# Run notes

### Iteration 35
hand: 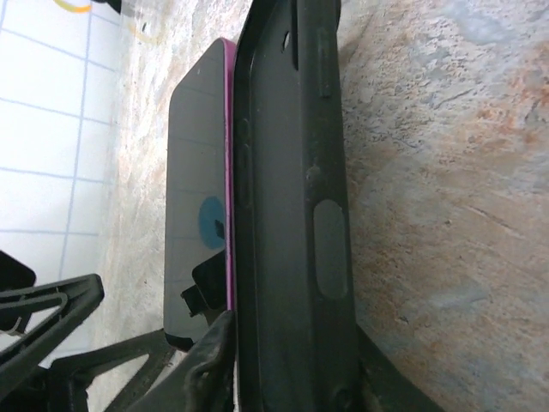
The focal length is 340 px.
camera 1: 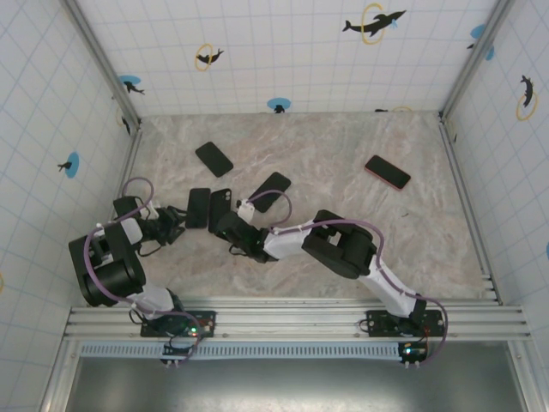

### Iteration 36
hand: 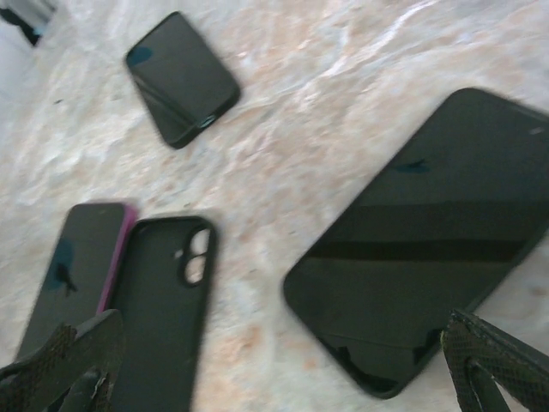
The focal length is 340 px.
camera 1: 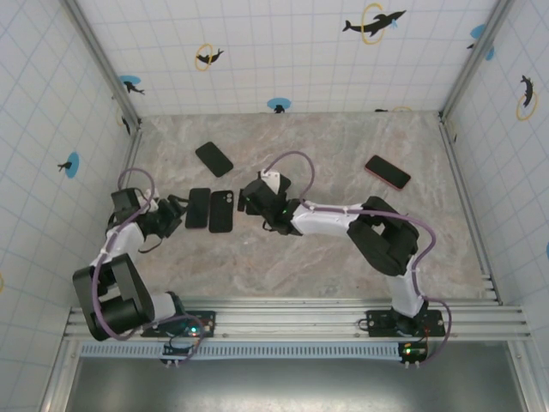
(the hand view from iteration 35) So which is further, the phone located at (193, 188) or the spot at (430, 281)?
The phone located at (193, 188) is deeper.

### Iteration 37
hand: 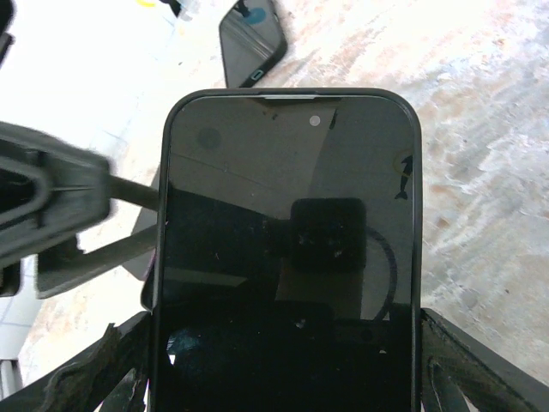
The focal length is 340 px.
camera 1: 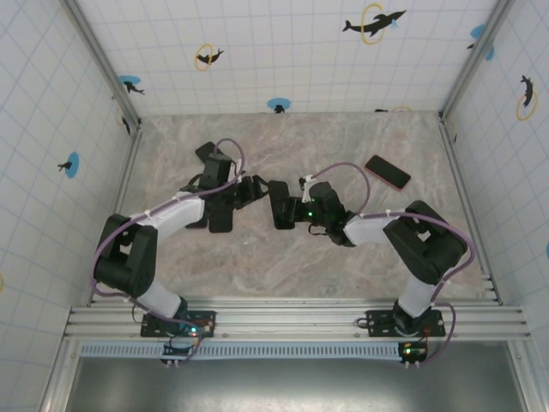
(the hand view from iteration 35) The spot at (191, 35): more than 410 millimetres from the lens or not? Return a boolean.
false
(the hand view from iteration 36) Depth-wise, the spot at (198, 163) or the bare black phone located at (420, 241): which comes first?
The bare black phone located at (420, 241) is closest.
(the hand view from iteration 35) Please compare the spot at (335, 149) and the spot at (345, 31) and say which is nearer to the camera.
That's the spot at (335, 149).
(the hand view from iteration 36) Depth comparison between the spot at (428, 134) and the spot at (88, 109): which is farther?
The spot at (88, 109) sits farther back.
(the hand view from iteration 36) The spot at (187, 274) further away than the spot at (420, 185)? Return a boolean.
true
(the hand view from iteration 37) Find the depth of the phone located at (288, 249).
Somewhere near 92 millimetres.
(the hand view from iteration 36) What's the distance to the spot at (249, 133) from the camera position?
I'd say 238 millimetres.
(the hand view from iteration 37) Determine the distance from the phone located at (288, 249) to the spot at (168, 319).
I'd say 39 millimetres.
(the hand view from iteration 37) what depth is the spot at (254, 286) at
92 millimetres from the camera.
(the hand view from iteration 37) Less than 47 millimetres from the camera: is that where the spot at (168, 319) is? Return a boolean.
false
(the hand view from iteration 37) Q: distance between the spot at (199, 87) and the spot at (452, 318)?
Around 365 millimetres.
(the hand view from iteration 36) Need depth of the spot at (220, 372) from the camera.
The depth is 178 millimetres.
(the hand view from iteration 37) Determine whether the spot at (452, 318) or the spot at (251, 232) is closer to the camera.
It's the spot at (251, 232).
